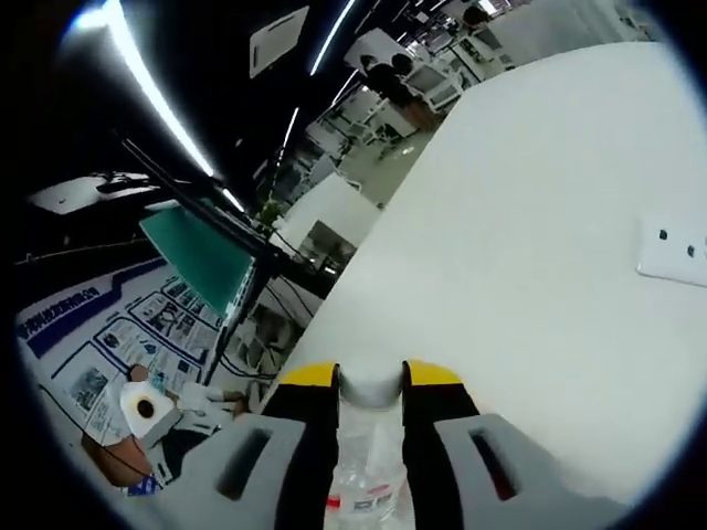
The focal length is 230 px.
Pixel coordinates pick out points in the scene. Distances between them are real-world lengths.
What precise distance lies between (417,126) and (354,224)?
2.42 metres

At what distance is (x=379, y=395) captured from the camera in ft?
0.31

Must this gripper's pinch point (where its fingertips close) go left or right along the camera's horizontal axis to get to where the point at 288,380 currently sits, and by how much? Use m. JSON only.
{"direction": "left", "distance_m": 0.043}

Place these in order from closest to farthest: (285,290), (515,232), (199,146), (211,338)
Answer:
(515,232) → (285,290) → (211,338) → (199,146)

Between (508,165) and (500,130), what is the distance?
0.376ft

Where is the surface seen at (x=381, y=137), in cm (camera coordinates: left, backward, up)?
(-28.2, -384.9, 219.3)

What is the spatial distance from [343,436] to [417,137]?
3.72m

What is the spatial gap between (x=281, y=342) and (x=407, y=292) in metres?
1.92

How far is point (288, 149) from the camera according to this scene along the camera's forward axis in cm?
434.5

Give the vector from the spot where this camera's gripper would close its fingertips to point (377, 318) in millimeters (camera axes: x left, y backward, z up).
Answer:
(-3, -171, -25)

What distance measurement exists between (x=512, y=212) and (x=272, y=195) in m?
4.88

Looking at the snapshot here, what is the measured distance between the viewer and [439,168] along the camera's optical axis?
0.41 meters

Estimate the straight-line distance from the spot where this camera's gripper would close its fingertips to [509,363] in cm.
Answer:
9.9

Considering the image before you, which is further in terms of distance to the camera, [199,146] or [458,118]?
[199,146]

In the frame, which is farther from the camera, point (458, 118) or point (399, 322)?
point (458, 118)

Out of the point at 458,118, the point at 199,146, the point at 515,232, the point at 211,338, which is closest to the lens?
the point at 515,232

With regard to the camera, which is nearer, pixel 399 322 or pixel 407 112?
pixel 399 322

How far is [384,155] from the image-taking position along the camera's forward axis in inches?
154.84

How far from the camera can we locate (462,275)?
22.8cm

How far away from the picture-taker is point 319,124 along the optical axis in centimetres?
429.7

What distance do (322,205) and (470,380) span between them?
5.698 feet

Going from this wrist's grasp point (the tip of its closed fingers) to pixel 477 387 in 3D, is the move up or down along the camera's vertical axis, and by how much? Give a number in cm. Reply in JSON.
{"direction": "down", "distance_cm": 4.5}

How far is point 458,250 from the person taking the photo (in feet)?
0.83

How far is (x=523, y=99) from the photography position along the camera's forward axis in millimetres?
296

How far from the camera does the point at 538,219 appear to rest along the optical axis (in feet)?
0.59

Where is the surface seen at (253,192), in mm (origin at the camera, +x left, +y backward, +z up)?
(2328, -4282, 1341)

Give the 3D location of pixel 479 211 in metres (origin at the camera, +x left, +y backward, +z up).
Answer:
(-0.140, -0.259, 0.057)
